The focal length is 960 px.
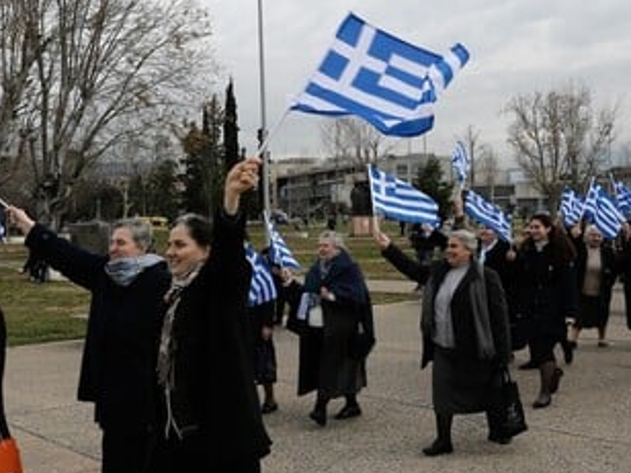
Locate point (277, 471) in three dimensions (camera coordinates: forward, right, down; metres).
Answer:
(6.40, -0.26, 1.60)

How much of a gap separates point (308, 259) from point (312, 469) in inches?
1224

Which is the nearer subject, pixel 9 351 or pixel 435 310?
pixel 435 310

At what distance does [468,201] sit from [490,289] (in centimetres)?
459

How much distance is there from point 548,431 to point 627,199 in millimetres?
11779

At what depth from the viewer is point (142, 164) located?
51.7m

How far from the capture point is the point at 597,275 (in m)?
12.4

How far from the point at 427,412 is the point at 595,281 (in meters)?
4.85

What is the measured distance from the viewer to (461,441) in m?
7.27

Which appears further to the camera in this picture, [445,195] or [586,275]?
[445,195]

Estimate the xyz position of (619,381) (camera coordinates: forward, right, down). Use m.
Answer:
(9.87, 3.05, 1.47)

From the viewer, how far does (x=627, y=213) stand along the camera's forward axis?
1823 cm

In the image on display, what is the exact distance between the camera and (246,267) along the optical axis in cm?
365

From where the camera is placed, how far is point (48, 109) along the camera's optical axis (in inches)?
1232

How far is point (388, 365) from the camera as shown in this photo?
11.1m

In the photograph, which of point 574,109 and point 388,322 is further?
point 574,109

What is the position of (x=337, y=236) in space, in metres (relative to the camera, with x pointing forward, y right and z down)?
(8.30, 0.18, 0.00)

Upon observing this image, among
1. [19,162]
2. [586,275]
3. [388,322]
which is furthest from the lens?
[19,162]

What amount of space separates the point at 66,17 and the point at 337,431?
25.3m

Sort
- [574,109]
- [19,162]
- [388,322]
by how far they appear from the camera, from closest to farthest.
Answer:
1. [388,322]
2. [19,162]
3. [574,109]

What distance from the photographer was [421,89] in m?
5.53

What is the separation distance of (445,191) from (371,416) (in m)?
65.6

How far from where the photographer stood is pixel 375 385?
9753 mm
